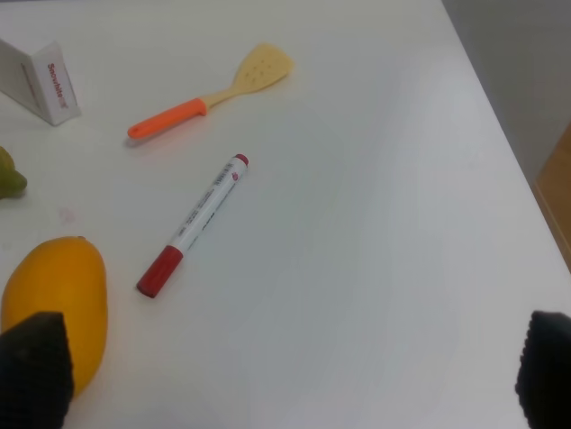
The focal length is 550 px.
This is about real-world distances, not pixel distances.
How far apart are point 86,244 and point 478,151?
13.54 inches

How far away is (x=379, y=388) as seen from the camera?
14.07 inches

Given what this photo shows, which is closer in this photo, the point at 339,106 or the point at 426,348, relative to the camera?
the point at 426,348

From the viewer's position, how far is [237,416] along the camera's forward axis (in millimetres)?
342

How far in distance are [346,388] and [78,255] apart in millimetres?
194

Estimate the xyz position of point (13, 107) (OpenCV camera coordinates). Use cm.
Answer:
(-25.0, -9.8, 51.0)

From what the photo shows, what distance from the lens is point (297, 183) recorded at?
1.530 ft

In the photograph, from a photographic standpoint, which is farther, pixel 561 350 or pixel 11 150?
pixel 11 150

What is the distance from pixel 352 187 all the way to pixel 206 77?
0.640ft

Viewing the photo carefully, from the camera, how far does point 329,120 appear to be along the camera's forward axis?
1.699ft

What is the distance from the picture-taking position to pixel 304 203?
45.3cm

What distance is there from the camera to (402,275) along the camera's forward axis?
0.41 meters

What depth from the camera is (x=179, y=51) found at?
0.57 meters

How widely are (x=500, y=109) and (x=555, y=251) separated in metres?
0.58

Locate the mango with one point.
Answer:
(54,300)

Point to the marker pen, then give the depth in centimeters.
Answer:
(194, 223), 41.9 centimeters

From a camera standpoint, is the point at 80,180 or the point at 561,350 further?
the point at 80,180

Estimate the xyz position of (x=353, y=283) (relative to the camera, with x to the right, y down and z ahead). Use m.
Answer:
(0.050, 0.051, 0.406)

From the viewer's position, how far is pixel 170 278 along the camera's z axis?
402 mm
